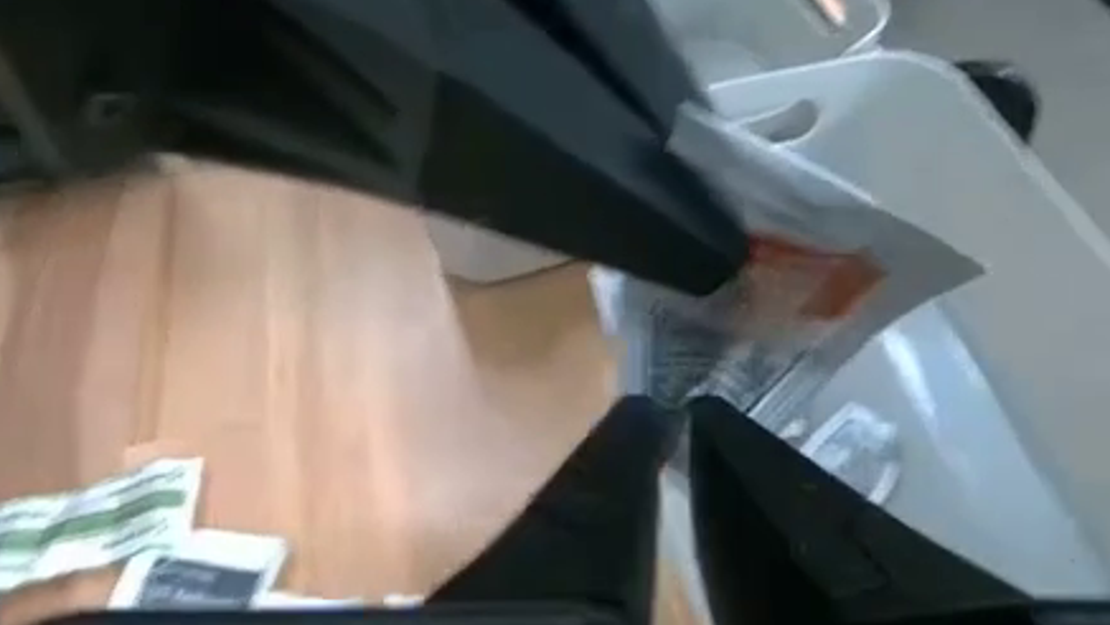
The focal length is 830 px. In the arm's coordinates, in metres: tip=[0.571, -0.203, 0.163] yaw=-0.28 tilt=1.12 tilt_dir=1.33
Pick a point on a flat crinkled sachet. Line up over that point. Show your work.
Flat crinkled sachet: pixel (803, 285)
Where the gripper would land: (681, 423)
Error right in the picture ≈ 0.014 m
Error up in the picture ≈ 0.005 m
Picture right, in the arm's axes = (cos(yaw), sin(yaw)) = (cos(-0.28), sin(-0.28)) = (0.961, -0.276)
Picture up, in the arm's axes = (-sin(yaw), cos(yaw)) = (0.276, 0.961)
Move = error right × picture right + error up × picture up = 0.014 × (0.961, -0.276) + 0.005 × (0.276, 0.961) = (0.015, 0.001) m
New position = tip + move = (0.571, -0.203) + (0.015, 0.001) = (0.586, -0.202) m
Length of the move = √(0.015² + 0.001²) = 0.015 m
Already lined up (within 0.02 m)? 0.015 < 0.02, so yes
